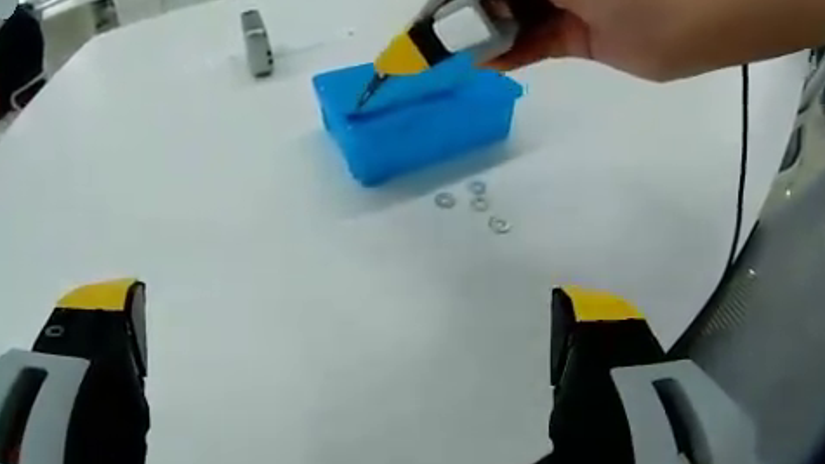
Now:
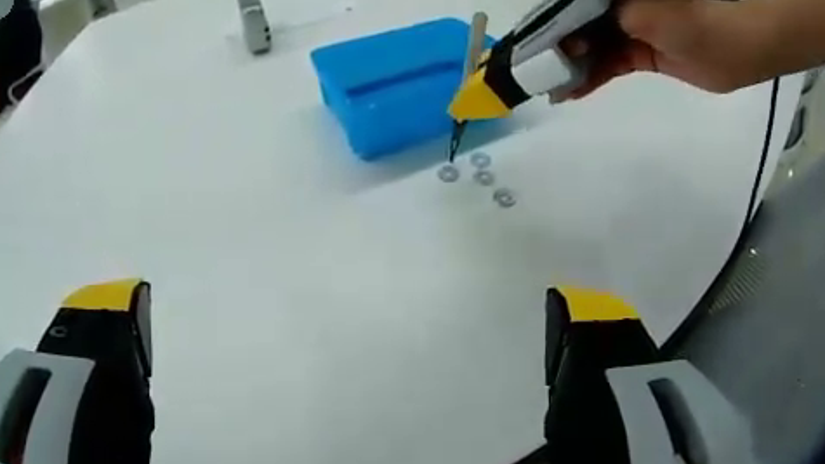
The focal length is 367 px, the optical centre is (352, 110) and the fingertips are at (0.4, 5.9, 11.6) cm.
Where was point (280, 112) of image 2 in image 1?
[280, 134]
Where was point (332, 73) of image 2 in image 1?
[333, 99]
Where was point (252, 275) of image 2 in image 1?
[250, 290]
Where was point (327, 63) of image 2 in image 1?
[328, 88]
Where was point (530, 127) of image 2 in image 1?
[525, 154]
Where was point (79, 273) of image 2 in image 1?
[75, 276]
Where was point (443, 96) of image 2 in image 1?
[441, 124]
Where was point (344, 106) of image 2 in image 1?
[345, 132]
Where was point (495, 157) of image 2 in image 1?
[490, 184]
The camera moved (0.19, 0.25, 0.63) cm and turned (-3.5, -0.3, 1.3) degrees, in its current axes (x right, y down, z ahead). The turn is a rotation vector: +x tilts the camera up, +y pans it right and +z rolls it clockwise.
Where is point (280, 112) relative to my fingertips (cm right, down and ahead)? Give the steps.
Match in image 1: (280, 134)
Lens distortion: small
Corrected for the turn = (280, 134) rotated by (3.5, 0.3, -1.3) degrees = (282, 113)
Parallax in x = 282 - 280 = 2 px, too small to triangulate
Estimated depth ≈ 36.6 cm
Right of the camera ≈ -7.3 cm
Down from the camera ≈ 0.1 cm
Offset = (right, down, depth) - fingertips = (-7.3, 0.1, 36.6) - (0.4, 5.9, 11.6) = (-7.7, -5.8, 25.0) cm
Between the fingers? no
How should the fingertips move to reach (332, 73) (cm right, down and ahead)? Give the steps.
Match in image 1: (333, 99)
Lens distortion: small
Corrected for the turn = (333, 99) rotated by (3.5, 0.3, -1.3) degrees = (334, 77)
Parallax in y = 77 - 73 = 4 px, too small to triangulate
Estimated depth ≈ 36.1 cm
Right of the camera = (x - centre x) · depth / focal length = (332 - 352) · 36.1 / 367 = -2.0 cm
Down from the camera = (y - centre y) · depth / focal length = (73 - 110) · 36.1 / 367 = -3.6 cm
Offset = (right, down, depth) - fingertips = (-2.0, -3.6, 36.1) - (0.4, 5.9, 11.6) = (-2.4, -9.5, 24.5) cm
Between the fingers? no
